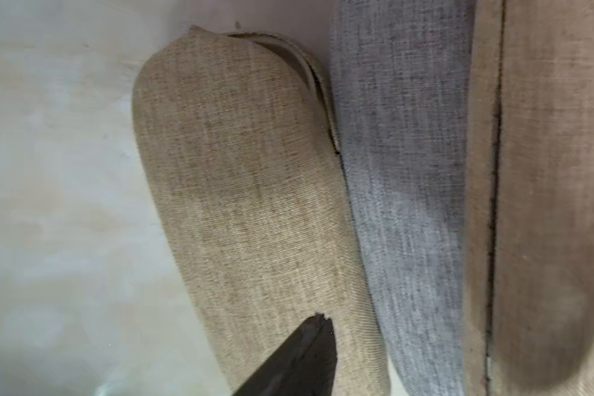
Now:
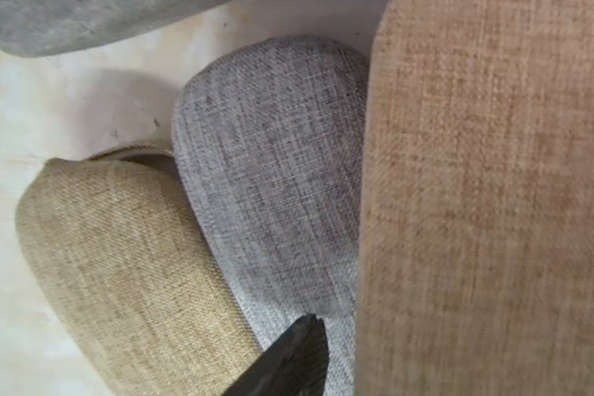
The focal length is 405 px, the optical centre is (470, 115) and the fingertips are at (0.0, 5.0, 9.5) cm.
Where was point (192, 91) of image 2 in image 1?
out of view
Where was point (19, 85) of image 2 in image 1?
out of view
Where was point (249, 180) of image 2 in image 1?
[371, 65]
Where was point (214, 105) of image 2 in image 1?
[361, 1]
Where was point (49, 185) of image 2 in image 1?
[196, 45]
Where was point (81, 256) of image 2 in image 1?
[211, 113]
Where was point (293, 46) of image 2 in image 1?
out of view
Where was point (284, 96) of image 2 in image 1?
[410, 5]
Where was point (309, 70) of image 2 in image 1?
out of view
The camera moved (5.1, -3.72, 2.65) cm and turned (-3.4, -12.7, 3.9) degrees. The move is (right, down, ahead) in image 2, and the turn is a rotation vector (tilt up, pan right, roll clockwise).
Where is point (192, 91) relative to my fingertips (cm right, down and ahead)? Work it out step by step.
Match in image 1: out of view, so can't triangulate
Estimated depth ~ 9.4 cm
Right of the camera = (x - centre x) * depth / focal length = (192 - 470) * 9.4 / 405 = -6.5 cm
Down from the camera = (y - centre y) * depth / focal length = (91 - 115) * 9.4 / 405 = -0.6 cm
Offset = (right, down, depth) - fingertips = (-6.5, -0.6, 9.4) - (0.0, 5.0, 9.5) = (-6.5, -5.6, -0.1) cm
Between the fingers? no
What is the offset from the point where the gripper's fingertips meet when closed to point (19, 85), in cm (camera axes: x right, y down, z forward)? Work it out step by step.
Match in image 1: out of view, so can't triangulate
Estimated depth ~ 13.2 cm
Right of the camera = (x - centre x) * depth / focal length = (19 - 470) * 13.2 / 405 = -14.7 cm
Down from the camera = (y - centre y) * depth / focal length = (85 - 115) * 13.2 / 405 = -1.0 cm
Offset = (right, down, depth) - fingertips = (-14.7, -1.0, 13.2) - (0.0, 5.0, 9.5) = (-14.7, -6.0, 3.7) cm
Between the fingers? no
